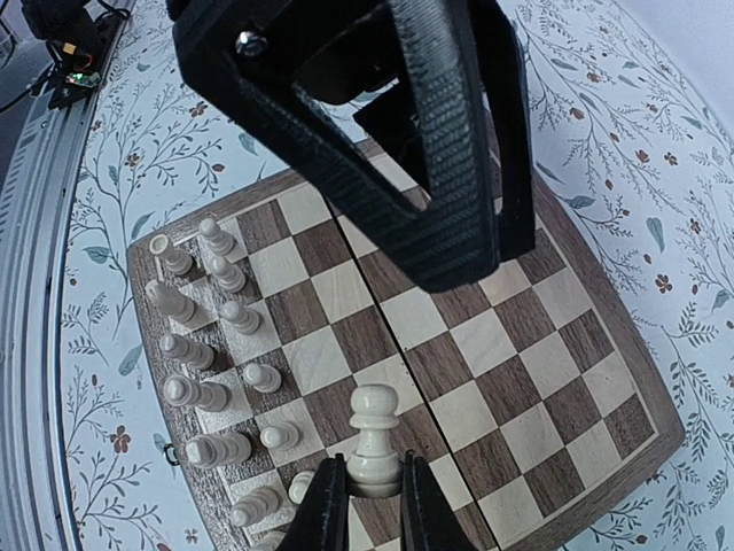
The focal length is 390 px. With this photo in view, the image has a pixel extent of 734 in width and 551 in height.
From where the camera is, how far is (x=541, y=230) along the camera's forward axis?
235mm

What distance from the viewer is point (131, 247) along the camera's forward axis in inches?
9.44

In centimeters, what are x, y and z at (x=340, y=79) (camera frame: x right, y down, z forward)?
(-0.9, -6.1, 11.3)

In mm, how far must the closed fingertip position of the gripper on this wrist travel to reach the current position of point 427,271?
58

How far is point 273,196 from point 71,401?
21.6 centimetres

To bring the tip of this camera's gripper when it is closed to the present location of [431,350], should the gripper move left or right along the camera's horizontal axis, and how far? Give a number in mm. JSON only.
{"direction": "right", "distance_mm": 33}

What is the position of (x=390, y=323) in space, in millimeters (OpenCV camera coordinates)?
(12, 28, 215)

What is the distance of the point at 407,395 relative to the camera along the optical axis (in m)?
0.200

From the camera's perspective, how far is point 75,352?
0.236 metres

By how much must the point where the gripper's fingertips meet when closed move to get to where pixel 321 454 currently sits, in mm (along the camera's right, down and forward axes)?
(-26, 43, 96)

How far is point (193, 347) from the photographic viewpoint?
0.623 feet

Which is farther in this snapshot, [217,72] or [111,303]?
[111,303]

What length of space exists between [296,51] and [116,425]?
26.3cm

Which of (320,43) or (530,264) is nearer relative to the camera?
(320,43)

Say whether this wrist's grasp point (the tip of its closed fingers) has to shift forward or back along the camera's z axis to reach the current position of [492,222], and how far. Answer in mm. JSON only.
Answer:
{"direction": "back", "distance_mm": 30}

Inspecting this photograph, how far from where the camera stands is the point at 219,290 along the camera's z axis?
226mm

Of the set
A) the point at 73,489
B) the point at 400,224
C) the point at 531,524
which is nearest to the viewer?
the point at 400,224

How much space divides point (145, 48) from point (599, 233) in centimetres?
52.5

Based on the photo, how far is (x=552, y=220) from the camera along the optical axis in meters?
0.238

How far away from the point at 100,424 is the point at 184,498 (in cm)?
8.3

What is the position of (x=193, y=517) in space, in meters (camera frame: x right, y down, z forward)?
(-0.110, 0.154, 0.196)

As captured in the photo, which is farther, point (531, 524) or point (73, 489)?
point (73, 489)

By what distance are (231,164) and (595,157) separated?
1.003 ft

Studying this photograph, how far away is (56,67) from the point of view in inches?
12.95

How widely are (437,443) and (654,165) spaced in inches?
12.23

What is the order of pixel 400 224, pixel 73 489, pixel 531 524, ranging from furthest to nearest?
1. pixel 73 489
2. pixel 531 524
3. pixel 400 224

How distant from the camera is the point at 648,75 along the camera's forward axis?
33.8 centimetres
